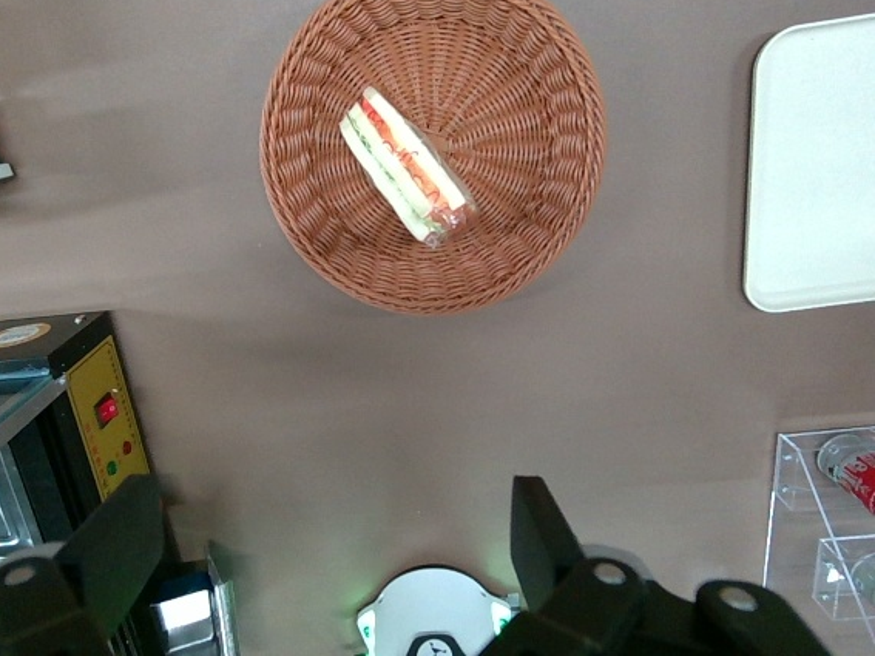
(1) Can you tell me if the wicker basket at pixel (519, 56) is narrow enough for a gripper that opens to 46 cm?
1) No
2) Yes
Solution: 2)
(2) Taking the tray at pixel (814, 161) as reference, does the sandwich lie to the right or left of it in the picture?
1) left
2) right
Solution: 1)
(3) Assuming the sandwich stays put, should the wicker basket at pixel (519, 56) be carried down or up in the picture to reach it?
1) up
2) down
Solution: 2)
(4) Which side of the image would the tray at pixel (814, 161) move toward on its way to the wicker basket at pixel (519, 56), the left or the right?
1) right
2) left
Solution: 2)
(5) Given the tray at pixel (814, 161), is the wicker basket at pixel (519, 56) down or up from it in the picture?
1) down
2) up
Solution: 2)
